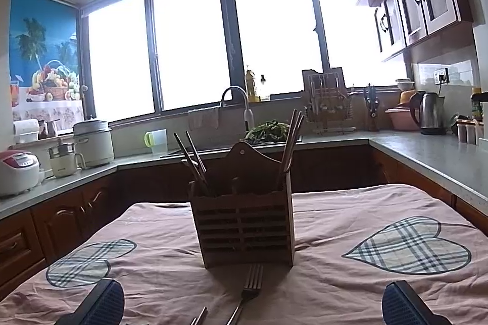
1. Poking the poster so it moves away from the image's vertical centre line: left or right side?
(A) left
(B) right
(B) right
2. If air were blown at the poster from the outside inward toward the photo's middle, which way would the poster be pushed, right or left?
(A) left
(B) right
(B) right
